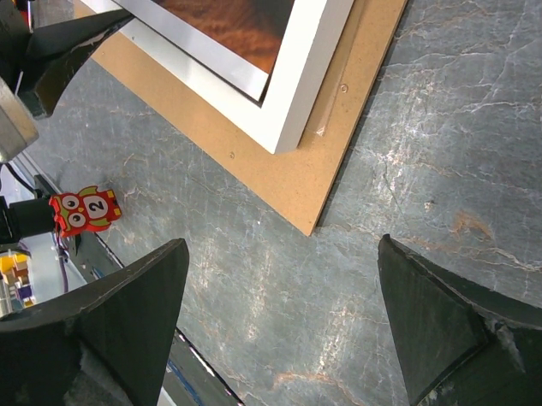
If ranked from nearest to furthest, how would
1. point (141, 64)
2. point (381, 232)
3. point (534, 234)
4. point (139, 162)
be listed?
point (534, 234) → point (381, 232) → point (141, 64) → point (139, 162)

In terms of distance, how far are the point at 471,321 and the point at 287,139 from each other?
165 mm

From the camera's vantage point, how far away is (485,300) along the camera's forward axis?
0.270ft

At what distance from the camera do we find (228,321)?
1.139ft

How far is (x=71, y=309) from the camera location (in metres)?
0.079

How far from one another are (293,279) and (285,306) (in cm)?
2.7

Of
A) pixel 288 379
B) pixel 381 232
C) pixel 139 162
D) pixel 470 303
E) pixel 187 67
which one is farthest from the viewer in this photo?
pixel 139 162

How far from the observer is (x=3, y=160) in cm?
19.0

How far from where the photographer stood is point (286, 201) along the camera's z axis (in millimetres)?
253

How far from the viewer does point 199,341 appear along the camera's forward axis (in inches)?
15.60

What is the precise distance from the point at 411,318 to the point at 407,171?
0.102 meters

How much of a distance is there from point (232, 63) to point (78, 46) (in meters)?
0.118

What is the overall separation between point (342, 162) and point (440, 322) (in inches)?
5.54

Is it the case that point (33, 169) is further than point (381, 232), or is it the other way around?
point (33, 169)

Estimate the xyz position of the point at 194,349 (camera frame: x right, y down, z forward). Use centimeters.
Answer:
(-8.4, 16.2, 41.0)

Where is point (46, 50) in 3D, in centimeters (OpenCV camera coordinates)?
(-15.4, -10.5, 25.9)

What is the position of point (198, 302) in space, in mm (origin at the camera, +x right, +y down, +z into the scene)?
(-74, 101, 379)

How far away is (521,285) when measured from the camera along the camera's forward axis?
163mm

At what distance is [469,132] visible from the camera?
0.543 ft

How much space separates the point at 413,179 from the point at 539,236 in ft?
0.200

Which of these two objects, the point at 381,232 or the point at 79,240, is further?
the point at 79,240

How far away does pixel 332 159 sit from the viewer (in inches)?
8.62

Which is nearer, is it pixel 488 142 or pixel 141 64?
pixel 488 142
